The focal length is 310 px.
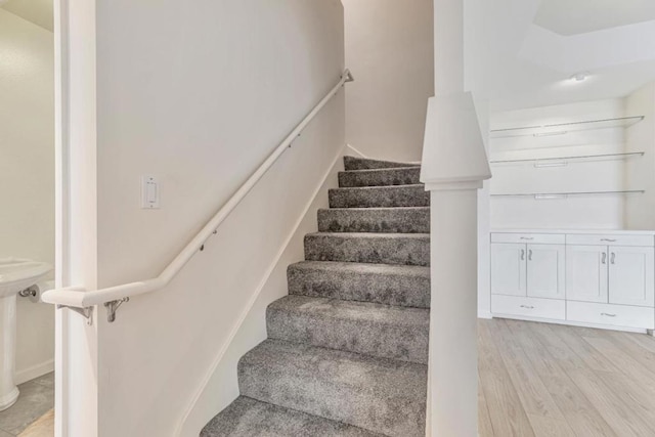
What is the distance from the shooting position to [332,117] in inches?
107

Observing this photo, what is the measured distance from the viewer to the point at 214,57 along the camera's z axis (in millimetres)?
1352

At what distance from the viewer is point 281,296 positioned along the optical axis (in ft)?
6.00

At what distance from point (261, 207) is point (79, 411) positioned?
1.05 meters

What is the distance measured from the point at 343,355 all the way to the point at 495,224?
3.35 meters

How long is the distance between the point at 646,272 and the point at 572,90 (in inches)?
76.8

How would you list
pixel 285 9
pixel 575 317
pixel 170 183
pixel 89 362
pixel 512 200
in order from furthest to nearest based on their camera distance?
pixel 512 200 > pixel 575 317 > pixel 285 9 > pixel 170 183 > pixel 89 362

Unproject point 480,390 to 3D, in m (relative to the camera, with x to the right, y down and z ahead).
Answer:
(1.00, 1.12, 2.00)

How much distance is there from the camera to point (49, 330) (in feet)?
7.25

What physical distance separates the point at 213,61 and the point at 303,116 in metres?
0.88

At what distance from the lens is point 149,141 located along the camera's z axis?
1064mm

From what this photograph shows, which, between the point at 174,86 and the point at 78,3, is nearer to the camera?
the point at 78,3

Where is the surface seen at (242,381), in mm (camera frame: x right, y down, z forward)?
(-394, 751, 1413)

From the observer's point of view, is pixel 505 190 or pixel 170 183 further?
pixel 505 190

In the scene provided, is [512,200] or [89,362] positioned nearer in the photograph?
[89,362]

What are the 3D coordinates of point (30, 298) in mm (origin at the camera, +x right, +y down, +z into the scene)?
(-2036, 547, 2098)

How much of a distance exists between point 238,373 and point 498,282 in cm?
310

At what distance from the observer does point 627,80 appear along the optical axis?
3.01 metres

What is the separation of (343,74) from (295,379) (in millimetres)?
2536

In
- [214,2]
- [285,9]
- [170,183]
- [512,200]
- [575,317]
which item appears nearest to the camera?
[170,183]

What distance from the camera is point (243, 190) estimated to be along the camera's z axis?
4.58 feet

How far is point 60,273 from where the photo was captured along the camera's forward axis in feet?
3.07

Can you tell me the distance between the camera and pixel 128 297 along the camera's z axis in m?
0.94
